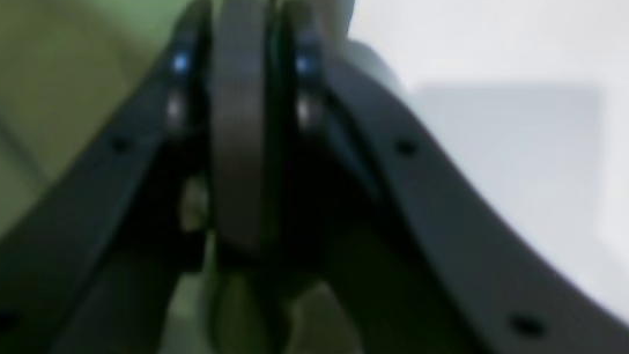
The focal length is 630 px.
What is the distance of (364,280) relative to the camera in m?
0.087

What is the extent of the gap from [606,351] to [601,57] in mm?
111

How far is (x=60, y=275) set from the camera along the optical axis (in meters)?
0.062

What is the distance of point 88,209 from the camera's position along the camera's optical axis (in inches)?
2.80

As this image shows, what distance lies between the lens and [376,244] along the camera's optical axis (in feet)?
0.262

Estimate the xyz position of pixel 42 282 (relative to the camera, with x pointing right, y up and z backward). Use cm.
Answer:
(-2.7, -1.0, -6.1)

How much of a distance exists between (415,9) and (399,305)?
0.323 feet

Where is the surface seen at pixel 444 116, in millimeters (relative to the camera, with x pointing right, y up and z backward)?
(32, 16, -162)

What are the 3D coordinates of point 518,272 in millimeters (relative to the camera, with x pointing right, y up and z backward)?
(20, -9, -66)

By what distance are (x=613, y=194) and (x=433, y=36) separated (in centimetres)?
5.7

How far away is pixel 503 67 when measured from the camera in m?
0.156

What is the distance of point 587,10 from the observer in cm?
14.9

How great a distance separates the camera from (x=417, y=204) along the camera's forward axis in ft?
0.242

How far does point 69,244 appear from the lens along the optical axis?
6.6 cm

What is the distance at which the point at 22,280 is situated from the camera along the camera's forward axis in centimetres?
6.1
